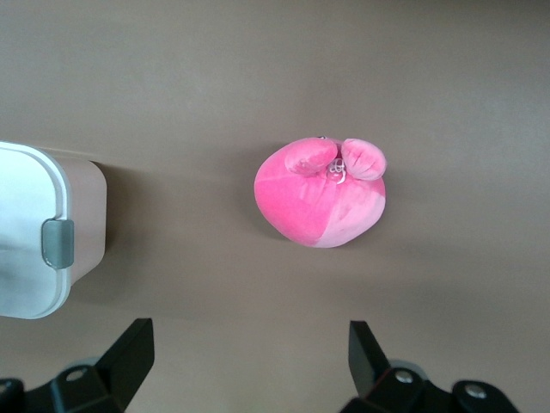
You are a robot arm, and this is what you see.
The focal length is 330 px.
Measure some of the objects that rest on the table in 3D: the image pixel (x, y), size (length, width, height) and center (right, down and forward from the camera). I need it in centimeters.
- pink plush toy: [322, 192]; [15.9, 14.6, 19.4]; [5.8, -1.7, 45.0] cm

